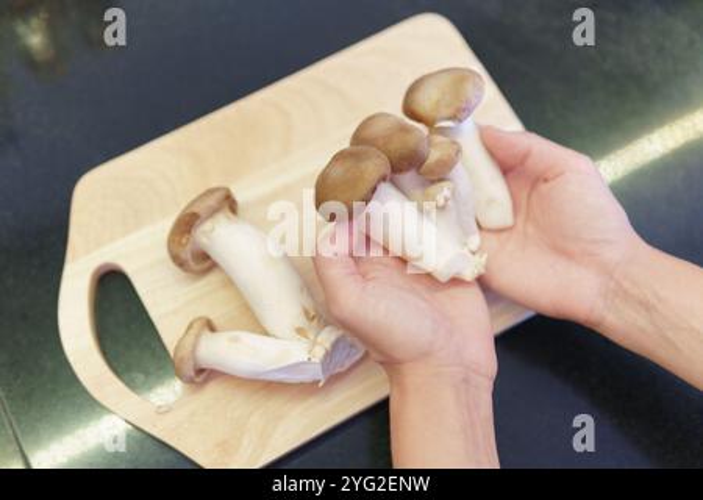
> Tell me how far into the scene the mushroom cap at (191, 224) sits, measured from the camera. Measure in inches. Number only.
22.1
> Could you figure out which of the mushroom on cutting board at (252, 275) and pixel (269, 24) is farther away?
pixel (269, 24)
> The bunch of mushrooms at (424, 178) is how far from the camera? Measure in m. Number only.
0.544
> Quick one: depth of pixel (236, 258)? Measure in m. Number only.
0.565
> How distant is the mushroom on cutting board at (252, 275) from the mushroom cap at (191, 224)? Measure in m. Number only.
0.039
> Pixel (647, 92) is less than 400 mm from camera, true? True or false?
false
